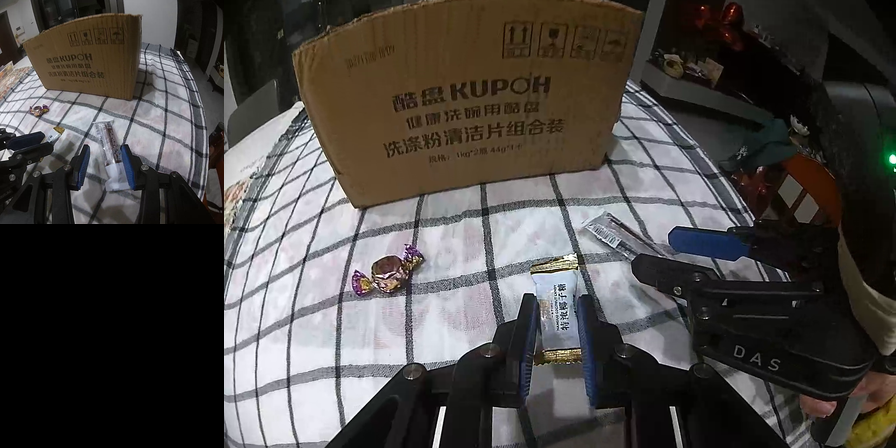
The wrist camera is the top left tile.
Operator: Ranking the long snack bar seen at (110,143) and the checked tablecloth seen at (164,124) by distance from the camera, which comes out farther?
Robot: The checked tablecloth
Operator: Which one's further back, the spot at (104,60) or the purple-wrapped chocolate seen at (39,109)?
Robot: The purple-wrapped chocolate seen at (39,109)
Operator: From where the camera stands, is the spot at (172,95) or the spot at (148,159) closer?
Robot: The spot at (148,159)
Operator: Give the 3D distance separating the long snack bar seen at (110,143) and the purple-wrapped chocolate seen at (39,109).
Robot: Approx. 16.6 cm
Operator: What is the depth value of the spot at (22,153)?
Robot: Approx. 7.5 cm
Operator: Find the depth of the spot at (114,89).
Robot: Approx. 18.4 cm
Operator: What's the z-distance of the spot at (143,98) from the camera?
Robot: Approx. 20.0 cm
